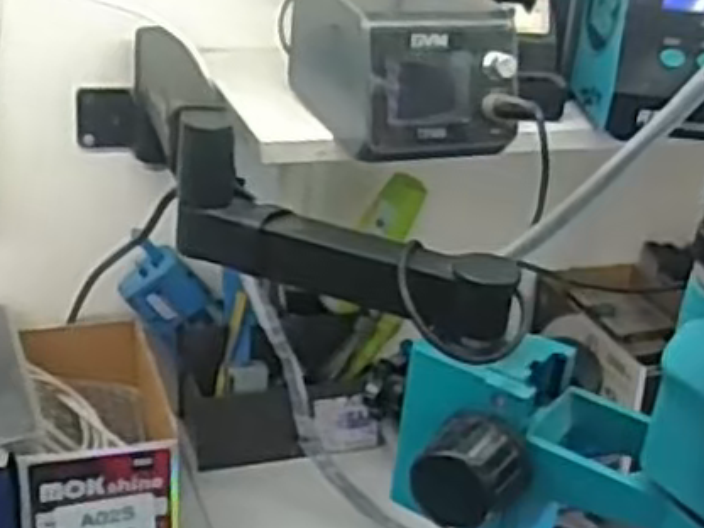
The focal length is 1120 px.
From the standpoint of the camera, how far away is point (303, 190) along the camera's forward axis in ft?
2.78

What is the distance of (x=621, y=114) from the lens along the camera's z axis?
2.188 ft

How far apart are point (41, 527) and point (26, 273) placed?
0.20 meters

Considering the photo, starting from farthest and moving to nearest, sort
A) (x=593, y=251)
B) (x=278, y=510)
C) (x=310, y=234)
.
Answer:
1. (x=593, y=251)
2. (x=278, y=510)
3. (x=310, y=234)

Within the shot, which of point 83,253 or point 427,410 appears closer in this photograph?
point 427,410

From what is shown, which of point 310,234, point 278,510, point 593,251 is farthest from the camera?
point 593,251

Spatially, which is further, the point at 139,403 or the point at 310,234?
the point at 139,403

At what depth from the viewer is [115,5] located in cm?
74.9

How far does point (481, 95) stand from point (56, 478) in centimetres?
33.6

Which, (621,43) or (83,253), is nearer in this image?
(621,43)

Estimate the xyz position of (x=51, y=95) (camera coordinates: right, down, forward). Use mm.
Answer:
(-202, -113, 767)

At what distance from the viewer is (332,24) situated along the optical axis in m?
0.68

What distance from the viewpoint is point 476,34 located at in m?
0.61

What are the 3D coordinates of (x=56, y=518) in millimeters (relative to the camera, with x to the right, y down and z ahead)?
(-179, 155, 687)

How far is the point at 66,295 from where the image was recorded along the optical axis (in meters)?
0.81

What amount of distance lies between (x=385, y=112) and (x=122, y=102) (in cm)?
25.1

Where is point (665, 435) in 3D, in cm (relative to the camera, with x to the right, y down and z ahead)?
(14.5, 8.0, 51.4)

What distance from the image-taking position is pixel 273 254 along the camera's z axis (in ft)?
1.98

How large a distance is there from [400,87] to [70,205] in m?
0.30

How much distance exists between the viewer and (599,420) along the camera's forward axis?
600mm

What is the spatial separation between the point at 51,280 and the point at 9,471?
0.18m

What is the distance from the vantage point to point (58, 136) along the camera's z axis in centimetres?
77.6

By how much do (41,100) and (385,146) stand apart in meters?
0.28
